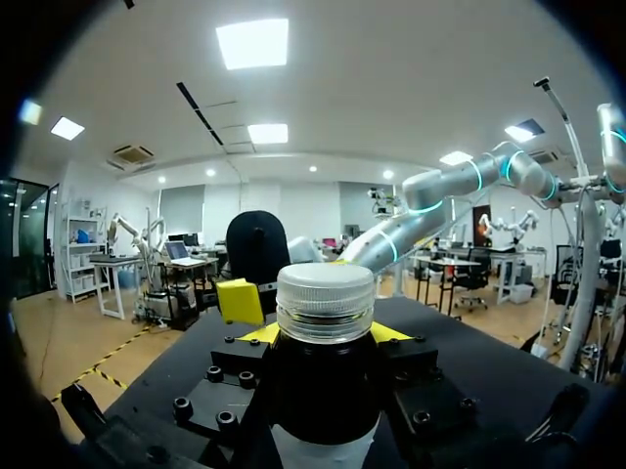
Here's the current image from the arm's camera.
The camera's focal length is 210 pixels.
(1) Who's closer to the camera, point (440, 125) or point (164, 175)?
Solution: Point (440, 125)
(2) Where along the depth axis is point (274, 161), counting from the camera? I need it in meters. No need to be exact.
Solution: 3.3 m
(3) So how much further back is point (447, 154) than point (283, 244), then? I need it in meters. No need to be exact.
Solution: 2.7 m
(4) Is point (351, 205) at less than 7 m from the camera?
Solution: Yes
